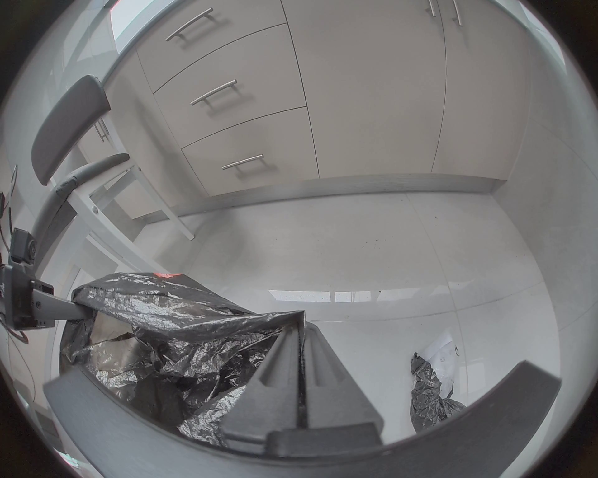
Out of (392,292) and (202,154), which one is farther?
(202,154)

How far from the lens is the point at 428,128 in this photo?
12.32 inches

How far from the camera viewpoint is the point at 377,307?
0.321 meters

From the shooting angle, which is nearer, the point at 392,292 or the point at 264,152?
the point at 392,292

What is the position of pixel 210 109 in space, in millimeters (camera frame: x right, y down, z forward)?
(-252, -371, 349)

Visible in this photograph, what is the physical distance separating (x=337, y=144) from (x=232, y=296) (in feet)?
1.698

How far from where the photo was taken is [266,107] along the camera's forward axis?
1.139 ft

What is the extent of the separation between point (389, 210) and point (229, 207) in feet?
2.233

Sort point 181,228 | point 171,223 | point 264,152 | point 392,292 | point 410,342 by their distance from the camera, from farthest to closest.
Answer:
1. point 171,223
2. point 181,228
3. point 264,152
4. point 392,292
5. point 410,342

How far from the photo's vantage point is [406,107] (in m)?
0.289

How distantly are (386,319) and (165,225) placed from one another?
3.706 feet

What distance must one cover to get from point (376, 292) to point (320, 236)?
0.229 meters

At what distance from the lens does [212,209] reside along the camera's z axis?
2.471 feet

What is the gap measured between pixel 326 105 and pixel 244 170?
0.324 meters

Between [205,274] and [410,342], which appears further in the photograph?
[205,274]

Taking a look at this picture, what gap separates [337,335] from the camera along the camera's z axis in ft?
1.001

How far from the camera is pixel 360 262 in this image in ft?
1.326

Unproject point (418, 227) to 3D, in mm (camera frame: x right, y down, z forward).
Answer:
(371, -35, 428)

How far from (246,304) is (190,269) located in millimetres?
297

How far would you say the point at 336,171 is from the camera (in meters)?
0.476

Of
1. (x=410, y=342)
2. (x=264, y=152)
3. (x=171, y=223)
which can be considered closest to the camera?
(x=410, y=342)

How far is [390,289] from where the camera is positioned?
0.339 m

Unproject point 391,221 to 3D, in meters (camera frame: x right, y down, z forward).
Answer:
(0.294, -0.055, 0.467)
